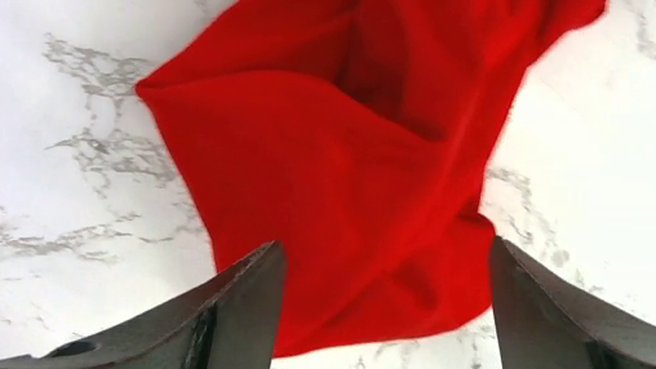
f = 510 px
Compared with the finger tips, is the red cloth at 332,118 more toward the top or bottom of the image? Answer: top
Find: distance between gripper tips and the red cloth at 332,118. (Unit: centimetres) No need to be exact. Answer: 7
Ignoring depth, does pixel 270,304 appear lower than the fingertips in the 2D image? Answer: yes
